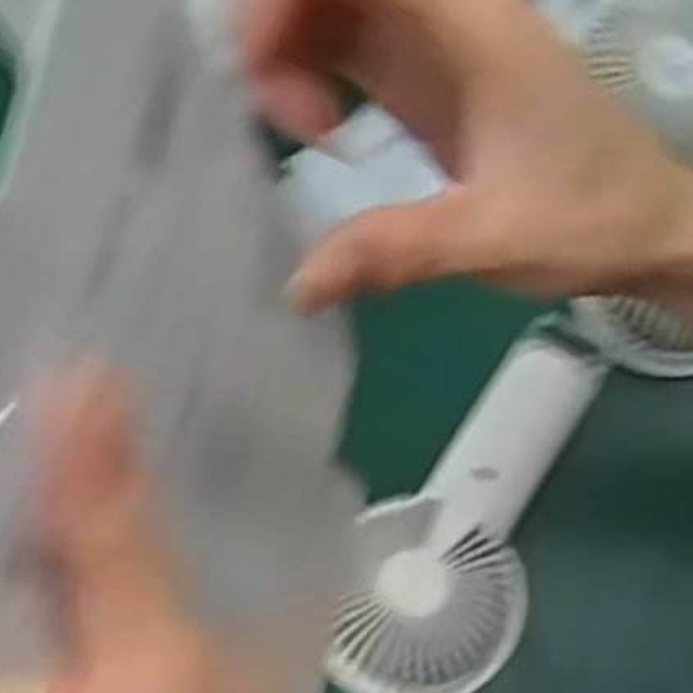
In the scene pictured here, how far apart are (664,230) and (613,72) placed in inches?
8.42

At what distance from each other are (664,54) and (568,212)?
255 mm

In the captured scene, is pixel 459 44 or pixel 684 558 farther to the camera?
pixel 684 558

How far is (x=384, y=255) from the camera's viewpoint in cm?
25.6

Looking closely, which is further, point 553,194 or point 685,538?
point 685,538

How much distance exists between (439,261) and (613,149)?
0.238 ft

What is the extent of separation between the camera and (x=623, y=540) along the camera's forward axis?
53.9 cm

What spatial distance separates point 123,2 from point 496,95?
0.10 m

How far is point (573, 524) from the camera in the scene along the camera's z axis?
0.55 meters

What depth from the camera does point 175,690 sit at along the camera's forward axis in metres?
0.21

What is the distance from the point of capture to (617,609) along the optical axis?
20.78 inches

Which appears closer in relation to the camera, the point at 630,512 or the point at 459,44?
the point at 459,44

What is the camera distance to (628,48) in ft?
1.66

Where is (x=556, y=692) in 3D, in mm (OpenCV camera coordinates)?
(99, 163, 514)

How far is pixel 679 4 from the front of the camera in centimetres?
52.0

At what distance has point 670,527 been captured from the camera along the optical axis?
1.753 ft

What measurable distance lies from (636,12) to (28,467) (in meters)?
0.40

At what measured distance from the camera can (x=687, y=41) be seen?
0.52m

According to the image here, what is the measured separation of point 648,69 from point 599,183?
0.23m

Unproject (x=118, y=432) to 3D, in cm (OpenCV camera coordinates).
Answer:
(-4.1, 1.6, 20.6)

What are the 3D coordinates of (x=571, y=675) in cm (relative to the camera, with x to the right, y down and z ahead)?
(10.6, 15.6, 51.6)
